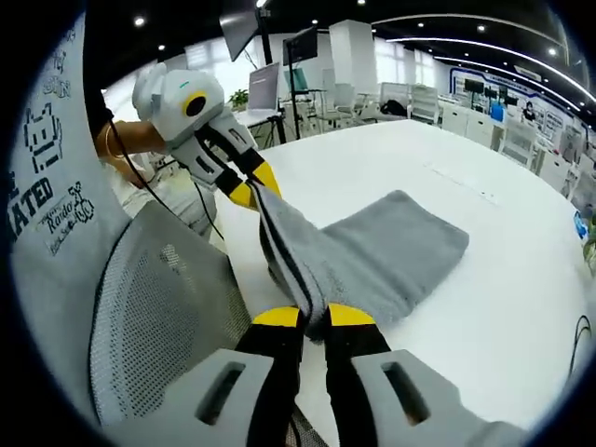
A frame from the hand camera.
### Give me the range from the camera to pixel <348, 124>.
The depth is 126.1 inches.

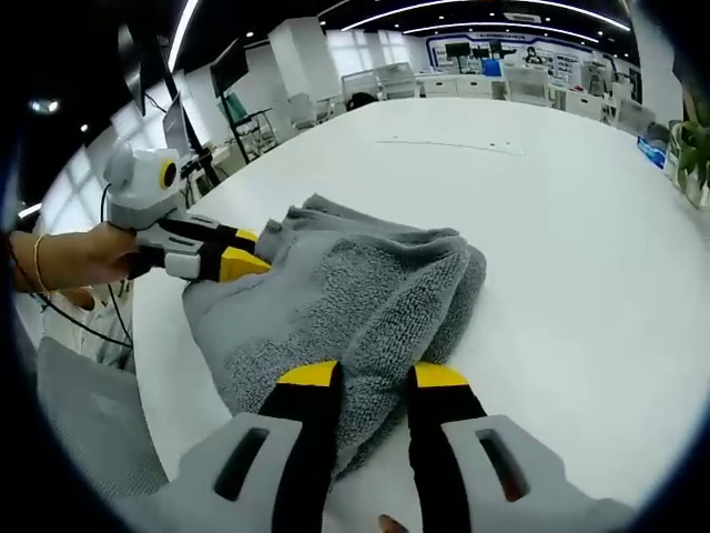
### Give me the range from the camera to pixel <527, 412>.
The depth is 3.5 inches.

